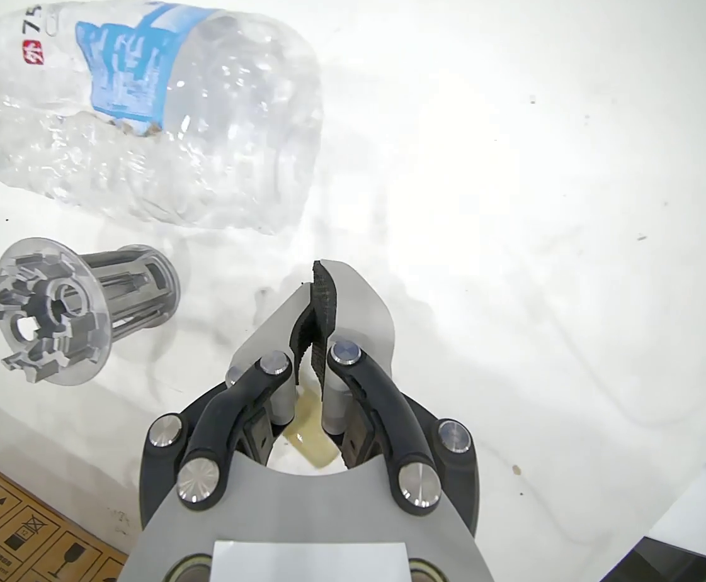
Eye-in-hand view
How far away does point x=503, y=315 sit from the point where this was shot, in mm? 135 mm from the camera.
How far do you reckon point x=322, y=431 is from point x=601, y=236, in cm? Estimated: 15.5 cm.
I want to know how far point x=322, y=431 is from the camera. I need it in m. The camera is 0.157 m from point x=322, y=431.
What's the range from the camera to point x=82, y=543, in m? Depth: 0.187 m.
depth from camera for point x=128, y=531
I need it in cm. Depth: 18.9 cm.
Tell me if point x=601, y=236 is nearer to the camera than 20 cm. Yep
